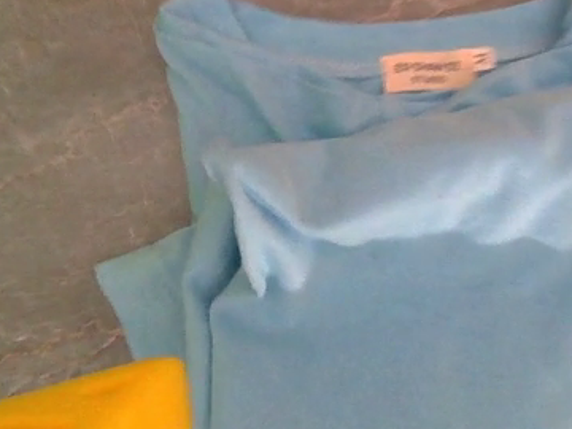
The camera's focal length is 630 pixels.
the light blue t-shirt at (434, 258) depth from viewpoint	21.9 cm.
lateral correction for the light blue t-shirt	1.8 cm to the right.
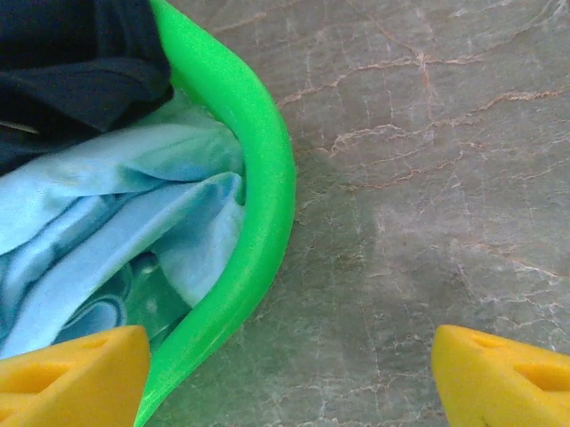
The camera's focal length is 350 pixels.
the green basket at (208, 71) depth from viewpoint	12.6 cm.
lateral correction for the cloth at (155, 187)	5.8 cm to the left.
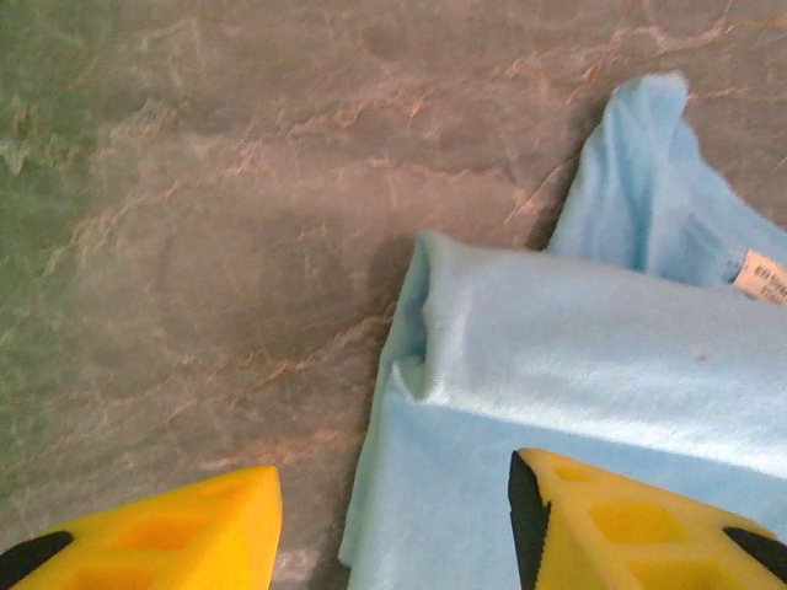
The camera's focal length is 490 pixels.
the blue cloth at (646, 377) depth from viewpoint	13.6 cm.
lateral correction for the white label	15.1 cm to the right.
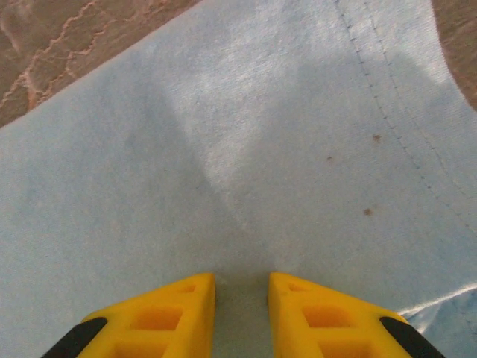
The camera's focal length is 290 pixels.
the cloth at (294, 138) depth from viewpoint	9.3 cm.
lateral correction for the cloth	1.6 cm to the right.
